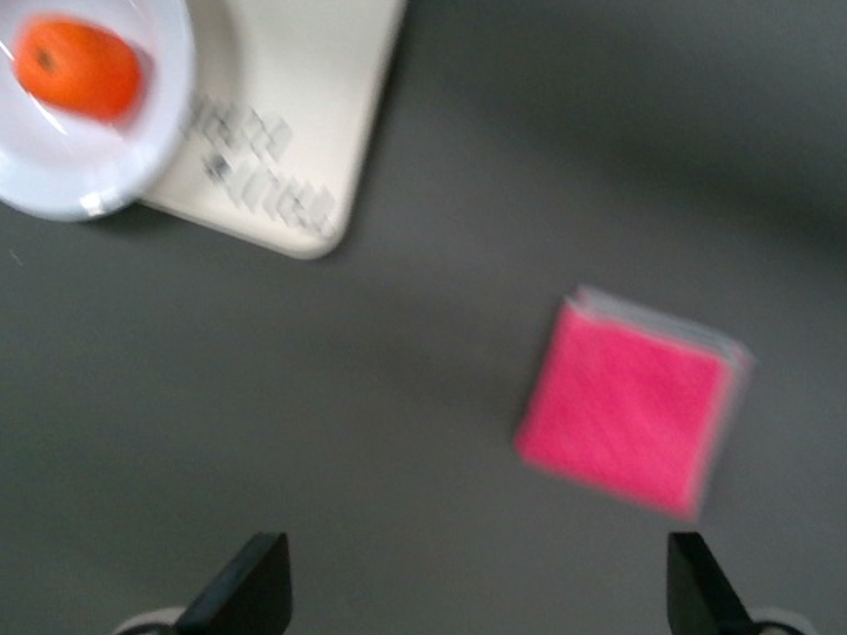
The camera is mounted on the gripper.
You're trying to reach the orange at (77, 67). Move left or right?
Left, that's it.
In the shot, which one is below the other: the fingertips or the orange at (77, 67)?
The fingertips appear below the orange at (77, 67) in the shot.
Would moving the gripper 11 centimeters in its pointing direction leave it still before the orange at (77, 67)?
Yes
